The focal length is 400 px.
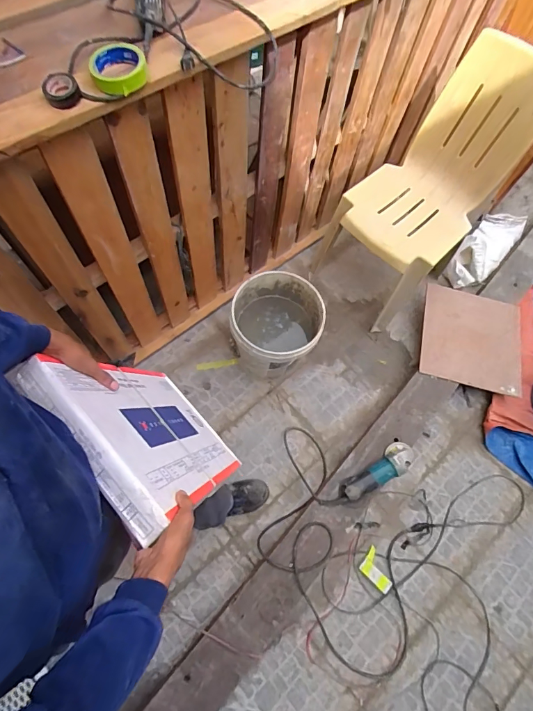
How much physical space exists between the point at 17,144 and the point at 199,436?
61.5cm

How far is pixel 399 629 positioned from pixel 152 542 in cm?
111.9

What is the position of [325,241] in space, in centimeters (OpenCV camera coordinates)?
(26.7, -51.6, 181.0)

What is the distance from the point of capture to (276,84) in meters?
1.001

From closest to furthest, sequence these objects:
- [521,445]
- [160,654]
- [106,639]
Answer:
[106,639] → [160,654] → [521,445]

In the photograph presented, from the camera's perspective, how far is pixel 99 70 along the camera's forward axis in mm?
701

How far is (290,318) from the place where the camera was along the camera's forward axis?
1.454 metres

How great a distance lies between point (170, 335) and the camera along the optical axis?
60.71 inches

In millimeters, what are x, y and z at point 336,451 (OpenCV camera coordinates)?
(255, 351, 1454)

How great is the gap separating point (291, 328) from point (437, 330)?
61.0cm

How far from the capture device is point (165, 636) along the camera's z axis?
3.897 feet

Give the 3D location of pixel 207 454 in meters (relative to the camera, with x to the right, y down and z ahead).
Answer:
(-0.121, 0.204, 0.819)

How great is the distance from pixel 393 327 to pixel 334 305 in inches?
11.23

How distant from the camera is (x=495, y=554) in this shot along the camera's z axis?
4.489 feet

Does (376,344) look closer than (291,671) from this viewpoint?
No

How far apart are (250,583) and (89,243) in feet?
3.411

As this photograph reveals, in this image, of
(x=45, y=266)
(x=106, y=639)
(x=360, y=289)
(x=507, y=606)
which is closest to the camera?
(x=106, y=639)

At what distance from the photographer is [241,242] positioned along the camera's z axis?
140.1 cm

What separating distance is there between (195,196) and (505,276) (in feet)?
4.420

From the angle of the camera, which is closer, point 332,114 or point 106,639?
point 106,639

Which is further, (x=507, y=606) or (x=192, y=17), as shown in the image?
(x=507, y=606)

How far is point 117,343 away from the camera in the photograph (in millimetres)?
1392

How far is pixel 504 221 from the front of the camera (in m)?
1.913
